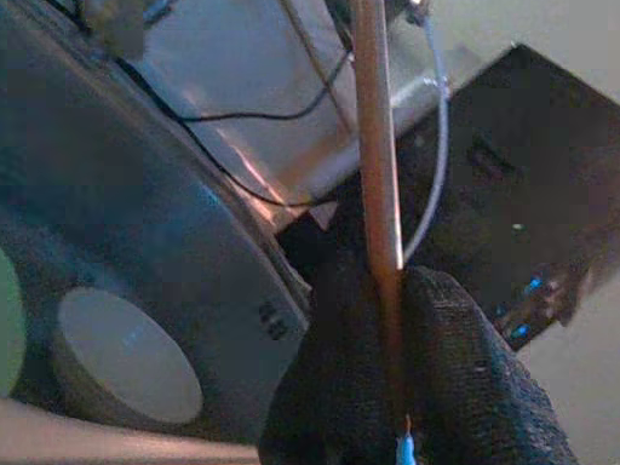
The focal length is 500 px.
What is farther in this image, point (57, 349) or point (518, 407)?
point (57, 349)

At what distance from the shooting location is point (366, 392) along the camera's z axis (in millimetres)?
65

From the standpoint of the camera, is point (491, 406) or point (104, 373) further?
point (104, 373)

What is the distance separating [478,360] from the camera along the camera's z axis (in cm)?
6.4

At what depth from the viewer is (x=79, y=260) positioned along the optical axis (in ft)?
1.746

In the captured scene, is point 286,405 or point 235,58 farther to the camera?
point 235,58

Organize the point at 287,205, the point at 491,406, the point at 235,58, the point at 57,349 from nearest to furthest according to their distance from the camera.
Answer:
the point at 491,406 → the point at 57,349 → the point at 235,58 → the point at 287,205

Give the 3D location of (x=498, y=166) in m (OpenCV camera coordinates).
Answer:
(0.238, -0.083, 0.602)

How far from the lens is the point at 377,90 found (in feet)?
0.313

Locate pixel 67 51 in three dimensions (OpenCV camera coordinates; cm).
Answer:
(-20.5, -15.4, 43.0)

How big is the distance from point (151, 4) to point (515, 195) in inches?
17.47

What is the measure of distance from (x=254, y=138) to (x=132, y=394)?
1.275 feet

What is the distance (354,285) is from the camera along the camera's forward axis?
8.6 centimetres

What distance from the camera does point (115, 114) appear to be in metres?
0.480

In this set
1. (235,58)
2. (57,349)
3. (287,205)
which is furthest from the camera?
(287,205)

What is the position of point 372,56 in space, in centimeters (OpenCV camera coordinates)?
(1.2, -3.4, 9.6)

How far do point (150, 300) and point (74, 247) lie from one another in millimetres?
99

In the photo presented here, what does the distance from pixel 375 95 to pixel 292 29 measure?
1.782ft

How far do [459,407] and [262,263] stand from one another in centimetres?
51.9

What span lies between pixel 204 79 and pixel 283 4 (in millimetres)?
128

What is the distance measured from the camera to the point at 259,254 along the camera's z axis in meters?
0.579

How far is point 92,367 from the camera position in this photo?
15.94 inches

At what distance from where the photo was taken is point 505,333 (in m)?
0.636
